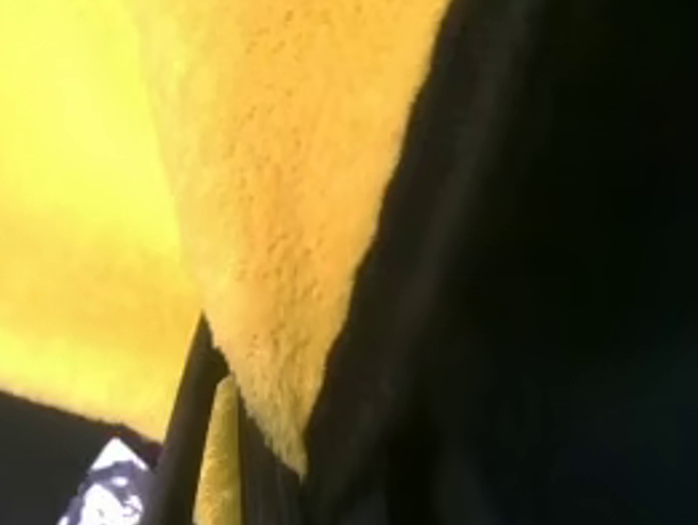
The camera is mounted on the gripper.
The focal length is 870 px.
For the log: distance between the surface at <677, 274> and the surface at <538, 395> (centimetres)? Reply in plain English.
Just about 3.0 cm.
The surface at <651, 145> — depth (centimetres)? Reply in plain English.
Depth: 15.2 cm.
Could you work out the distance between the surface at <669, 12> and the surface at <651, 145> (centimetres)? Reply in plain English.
I'd say 2.1 cm.
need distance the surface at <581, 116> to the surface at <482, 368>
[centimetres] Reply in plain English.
About 4.6 cm, straight-line.
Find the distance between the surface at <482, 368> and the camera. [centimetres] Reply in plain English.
Estimated at 16.1 cm.
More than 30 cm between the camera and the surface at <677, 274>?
Nope.
